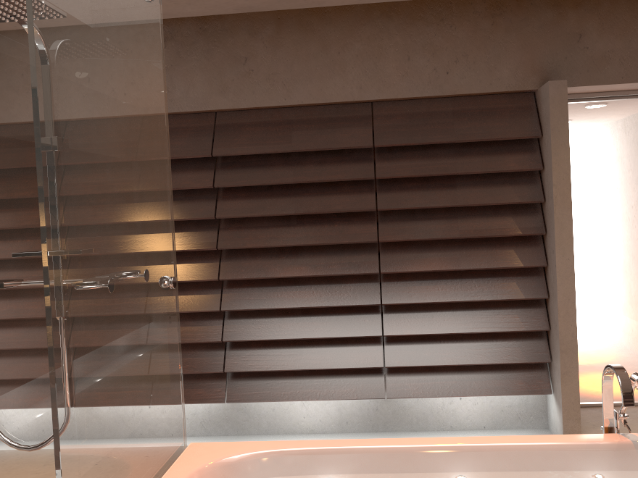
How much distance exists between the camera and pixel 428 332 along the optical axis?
383 centimetres

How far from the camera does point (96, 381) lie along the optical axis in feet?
5.68

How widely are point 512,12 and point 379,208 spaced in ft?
4.60

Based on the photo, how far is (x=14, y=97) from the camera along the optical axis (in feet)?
7.97

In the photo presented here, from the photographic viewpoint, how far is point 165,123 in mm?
2355

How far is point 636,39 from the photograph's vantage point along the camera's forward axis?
3689 mm

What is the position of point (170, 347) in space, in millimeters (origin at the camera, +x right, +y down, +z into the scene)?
(-527, 384, 2300)

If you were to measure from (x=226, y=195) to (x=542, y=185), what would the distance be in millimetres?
1910

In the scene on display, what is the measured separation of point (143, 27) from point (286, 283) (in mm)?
2092

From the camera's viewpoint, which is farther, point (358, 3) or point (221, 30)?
point (221, 30)

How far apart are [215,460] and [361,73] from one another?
2.47 meters

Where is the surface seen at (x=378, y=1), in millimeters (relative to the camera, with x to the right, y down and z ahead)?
(332, -1333, 3577)

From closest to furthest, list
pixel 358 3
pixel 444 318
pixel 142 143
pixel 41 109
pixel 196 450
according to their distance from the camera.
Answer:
pixel 41 109
pixel 142 143
pixel 196 450
pixel 358 3
pixel 444 318

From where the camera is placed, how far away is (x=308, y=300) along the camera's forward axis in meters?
3.91

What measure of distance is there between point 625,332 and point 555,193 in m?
1.18

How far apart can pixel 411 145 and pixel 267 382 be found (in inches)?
66.7

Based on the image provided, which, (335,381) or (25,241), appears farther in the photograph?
(335,381)

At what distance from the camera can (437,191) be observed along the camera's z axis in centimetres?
382

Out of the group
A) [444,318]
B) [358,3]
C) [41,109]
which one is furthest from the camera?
[444,318]

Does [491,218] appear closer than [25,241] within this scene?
No

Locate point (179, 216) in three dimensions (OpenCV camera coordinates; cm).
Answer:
(-85, -14, 395)

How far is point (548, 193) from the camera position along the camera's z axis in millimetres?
3646

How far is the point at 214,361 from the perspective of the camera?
400cm
